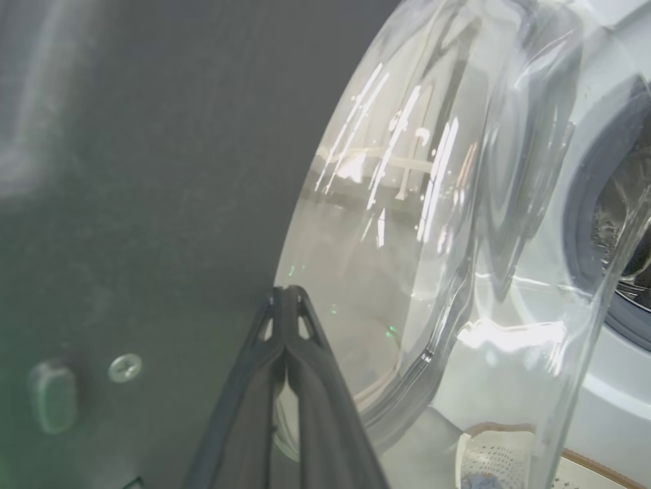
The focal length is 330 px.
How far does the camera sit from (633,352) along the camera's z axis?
39.8cm

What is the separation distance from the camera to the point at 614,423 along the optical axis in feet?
1.400

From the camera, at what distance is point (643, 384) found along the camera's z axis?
1.309 ft

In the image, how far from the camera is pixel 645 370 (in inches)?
15.58

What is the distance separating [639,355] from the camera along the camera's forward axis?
0.395m

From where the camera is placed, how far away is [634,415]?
0.411 meters

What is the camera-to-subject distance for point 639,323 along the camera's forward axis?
1.267 ft

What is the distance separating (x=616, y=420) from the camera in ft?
1.394

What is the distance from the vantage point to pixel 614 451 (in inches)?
17.15
